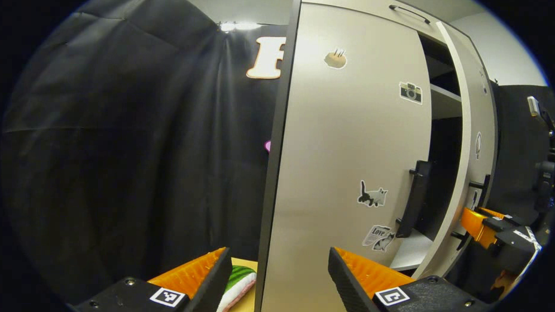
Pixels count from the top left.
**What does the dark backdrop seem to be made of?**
Fabric

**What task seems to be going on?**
A robot seems to be opening or closing a cabinet door.

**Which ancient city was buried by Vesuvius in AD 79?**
Pompeii

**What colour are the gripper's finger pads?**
Orange

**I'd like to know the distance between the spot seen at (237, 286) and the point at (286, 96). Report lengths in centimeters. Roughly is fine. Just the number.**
58

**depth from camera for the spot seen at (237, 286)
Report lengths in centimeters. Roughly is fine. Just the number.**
44

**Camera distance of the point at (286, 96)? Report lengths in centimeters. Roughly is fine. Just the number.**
26

